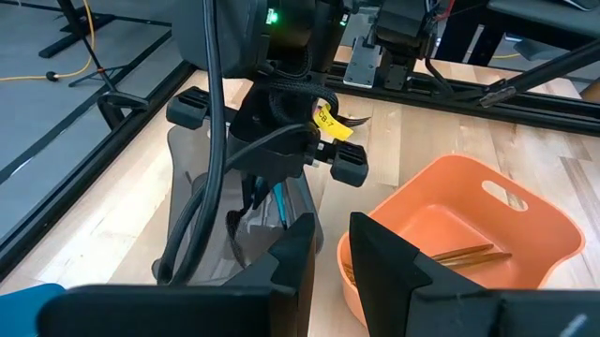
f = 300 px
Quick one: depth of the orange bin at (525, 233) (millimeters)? The orange bin at (525, 233) lies at roughly 310 millimeters from the camera.
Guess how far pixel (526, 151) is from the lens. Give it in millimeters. Seen from the camera, pixel (526, 151) lies at a depth of 450 millimeters.
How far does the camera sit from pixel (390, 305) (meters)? In this image, the depth of pixel (390, 305) is roughly 0.069 meters.
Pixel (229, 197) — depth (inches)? Pixel (229, 197) has a depth from the camera of 14.6 inches.
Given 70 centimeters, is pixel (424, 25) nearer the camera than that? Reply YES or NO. YES
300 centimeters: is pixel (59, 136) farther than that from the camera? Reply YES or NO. NO
